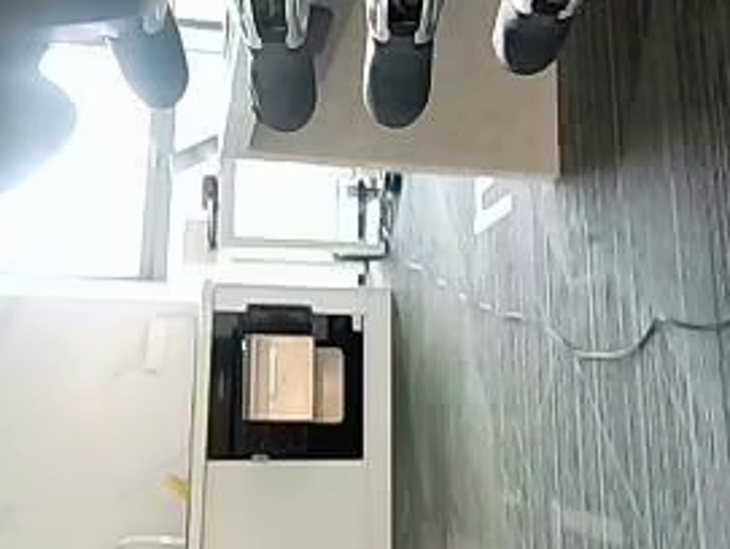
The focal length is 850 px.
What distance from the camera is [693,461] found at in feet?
4.086

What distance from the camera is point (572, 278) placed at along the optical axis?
1.626 m

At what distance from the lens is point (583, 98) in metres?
1.612

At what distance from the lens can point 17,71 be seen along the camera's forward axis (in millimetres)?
72

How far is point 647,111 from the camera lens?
1.387 meters

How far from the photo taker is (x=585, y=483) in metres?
1.556

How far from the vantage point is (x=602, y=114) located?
153.6 cm

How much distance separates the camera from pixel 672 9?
1329mm

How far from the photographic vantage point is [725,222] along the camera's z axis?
1.185m
